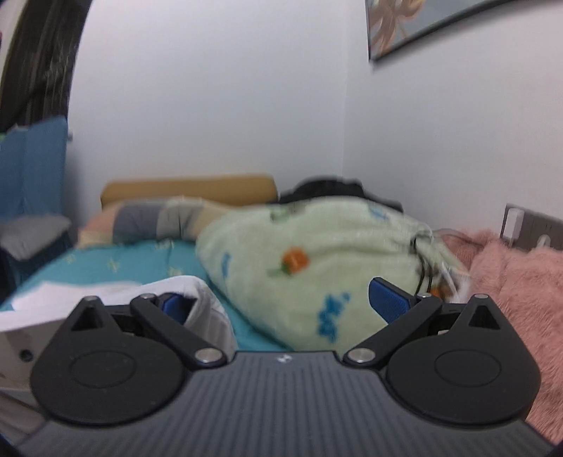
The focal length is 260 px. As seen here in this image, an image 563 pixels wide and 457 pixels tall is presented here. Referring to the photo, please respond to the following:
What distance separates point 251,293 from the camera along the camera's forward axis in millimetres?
389

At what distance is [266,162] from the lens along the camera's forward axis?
1.250 metres

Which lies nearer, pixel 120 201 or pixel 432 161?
pixel 432 161

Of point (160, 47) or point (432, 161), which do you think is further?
point (160, 47)

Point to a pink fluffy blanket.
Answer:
(521, 281)

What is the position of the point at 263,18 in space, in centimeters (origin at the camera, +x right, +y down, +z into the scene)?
(-11.3, -100.5, 105.4)

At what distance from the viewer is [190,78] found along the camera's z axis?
3.550ft

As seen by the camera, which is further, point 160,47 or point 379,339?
point 160,47

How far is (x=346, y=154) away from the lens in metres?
1.269

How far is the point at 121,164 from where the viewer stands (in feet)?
3.641

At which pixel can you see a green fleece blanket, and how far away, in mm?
(317, 260), 358 mm

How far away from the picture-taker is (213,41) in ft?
3.438

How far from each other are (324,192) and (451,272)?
2.405 ft

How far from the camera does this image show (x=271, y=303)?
1.164 ft

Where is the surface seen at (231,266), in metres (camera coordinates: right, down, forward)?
(-0.095, 0.092, 0.447)

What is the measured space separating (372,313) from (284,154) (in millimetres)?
1067

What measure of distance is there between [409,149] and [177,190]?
951 mm

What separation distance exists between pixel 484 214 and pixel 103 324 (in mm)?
726

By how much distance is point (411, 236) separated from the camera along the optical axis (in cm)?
38.1
